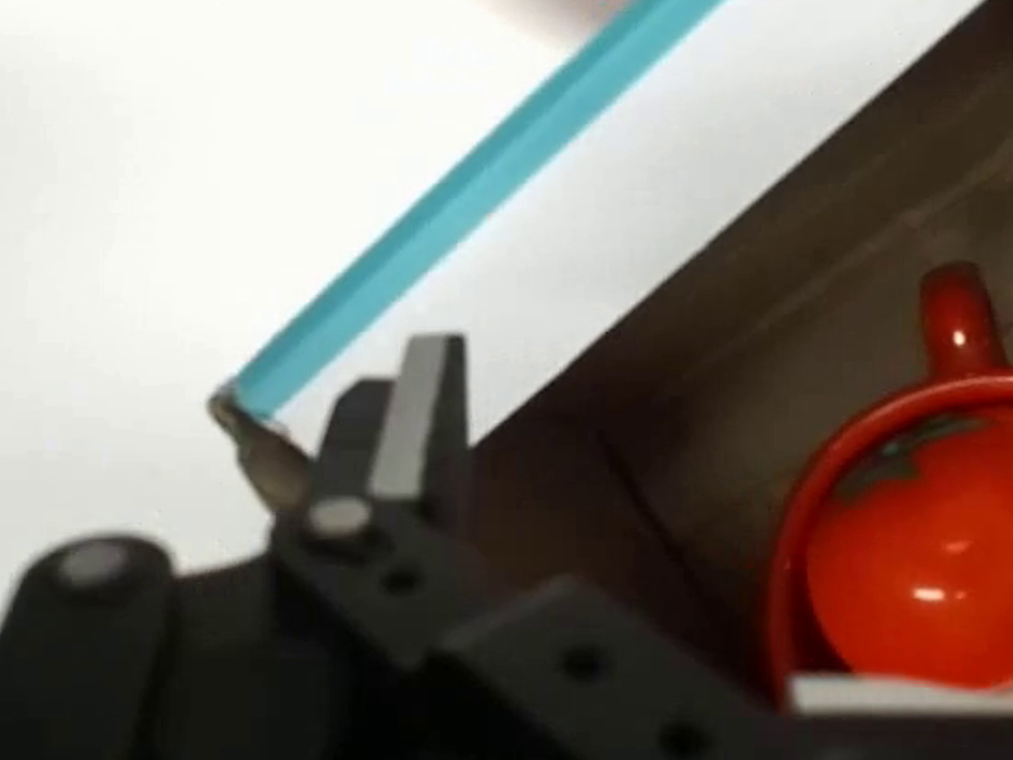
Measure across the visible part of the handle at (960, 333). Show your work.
Physical span ≈ 2.3 cm
Edge pixels: (948, 263), (968, 373)
Apparent span = sqrt((968 - 948)^2 + (373 - 263)^2) = 112 px
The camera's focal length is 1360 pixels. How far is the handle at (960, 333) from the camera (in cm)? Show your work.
Depth = focal length * physical span / apparent span = 1360 * 2.3 / 112 = 27.9 cm
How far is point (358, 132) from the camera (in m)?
0.394
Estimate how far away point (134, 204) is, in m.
0.420
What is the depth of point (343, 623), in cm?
10.4
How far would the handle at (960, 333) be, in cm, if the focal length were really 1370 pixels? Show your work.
Depth = focal length * physical span / apparent span = 1370 * 2.3 / 112 = 28.1 cm
